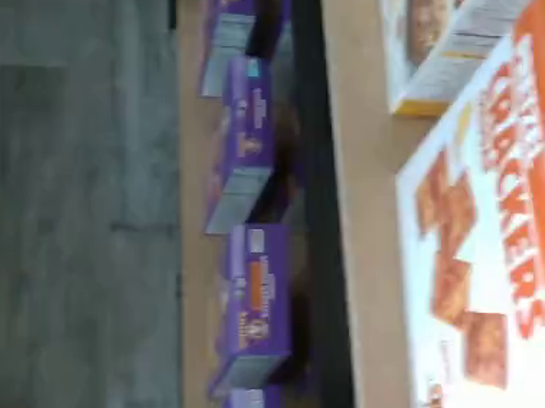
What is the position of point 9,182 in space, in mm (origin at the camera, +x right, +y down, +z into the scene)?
(-335, -28, 1155)

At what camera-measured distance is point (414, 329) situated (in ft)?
1.272

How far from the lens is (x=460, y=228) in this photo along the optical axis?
0.341m

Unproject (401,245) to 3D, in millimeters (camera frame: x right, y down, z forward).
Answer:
(62, 20, 413)

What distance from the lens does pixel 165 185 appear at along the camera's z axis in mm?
1193

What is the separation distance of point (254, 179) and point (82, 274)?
0.296 metres

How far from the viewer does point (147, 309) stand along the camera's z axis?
3.657 ft

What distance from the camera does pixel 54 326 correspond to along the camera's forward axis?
1.084 m

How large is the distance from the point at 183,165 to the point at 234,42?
18.4 centimetres

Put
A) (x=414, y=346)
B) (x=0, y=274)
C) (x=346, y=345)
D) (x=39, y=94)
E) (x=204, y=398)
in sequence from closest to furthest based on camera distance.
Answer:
1. (x=414, y=346)
2. (x=346, y=345)
3. (x=204, y=398)
4. (x=0, y=274)
5. (x=39, y=94)

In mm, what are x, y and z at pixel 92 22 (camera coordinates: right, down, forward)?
(-257, -262, 1285)

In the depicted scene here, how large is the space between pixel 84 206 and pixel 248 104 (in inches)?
12.44

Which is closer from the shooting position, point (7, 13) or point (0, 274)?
point (0, 274)

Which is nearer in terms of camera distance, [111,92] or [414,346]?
[414,346]

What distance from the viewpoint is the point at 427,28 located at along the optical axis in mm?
400

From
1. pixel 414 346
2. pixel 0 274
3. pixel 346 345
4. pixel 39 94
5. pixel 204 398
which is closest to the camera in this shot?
pixel 414 346

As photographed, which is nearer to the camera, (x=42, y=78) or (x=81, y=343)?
(x=81, y=343)

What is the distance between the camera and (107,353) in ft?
3.552

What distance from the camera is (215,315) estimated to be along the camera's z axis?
0.961m

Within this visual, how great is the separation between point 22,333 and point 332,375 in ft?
2.379

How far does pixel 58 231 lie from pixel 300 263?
321mm

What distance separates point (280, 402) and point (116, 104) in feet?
1.860

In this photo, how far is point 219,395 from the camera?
98.7 centimetres
